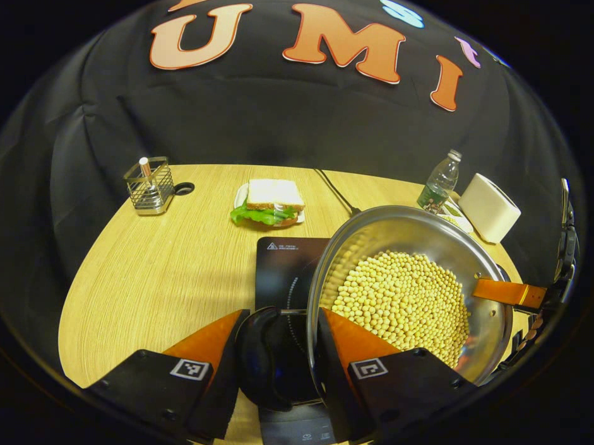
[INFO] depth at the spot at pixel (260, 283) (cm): 22
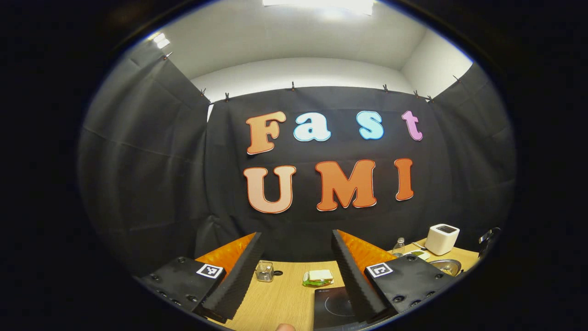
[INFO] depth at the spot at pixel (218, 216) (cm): 82
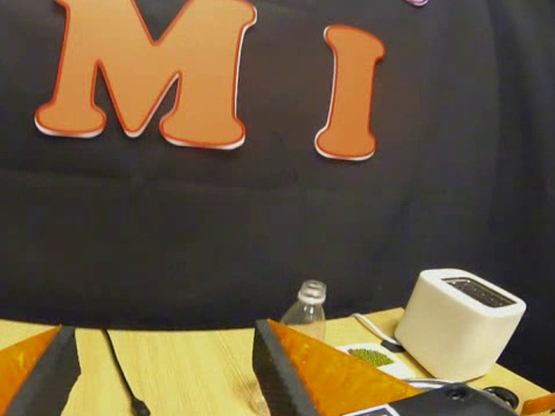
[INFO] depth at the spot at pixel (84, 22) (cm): 48
